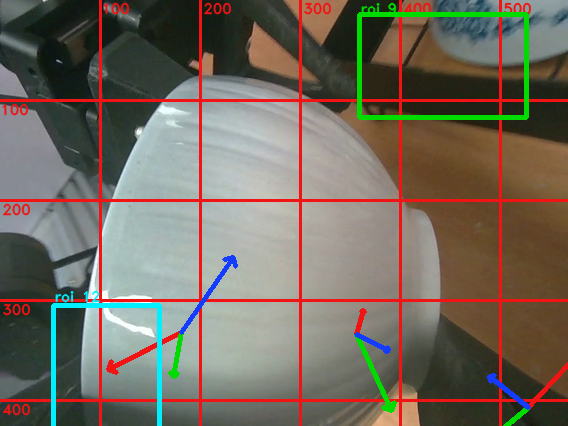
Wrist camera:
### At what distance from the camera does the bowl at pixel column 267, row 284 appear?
6.2 cm.

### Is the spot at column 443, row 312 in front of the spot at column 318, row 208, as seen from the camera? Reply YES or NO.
NO.

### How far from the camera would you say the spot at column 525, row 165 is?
20.6 cm.

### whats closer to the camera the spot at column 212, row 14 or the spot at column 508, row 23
The spot at column 212, row 14.

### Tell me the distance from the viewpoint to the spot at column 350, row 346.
6.6 cm.

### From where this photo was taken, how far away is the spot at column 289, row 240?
6.5 cm.

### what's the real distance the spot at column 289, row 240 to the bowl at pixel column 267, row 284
0.9 cm.

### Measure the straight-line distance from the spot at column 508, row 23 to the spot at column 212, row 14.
16.1 cm.

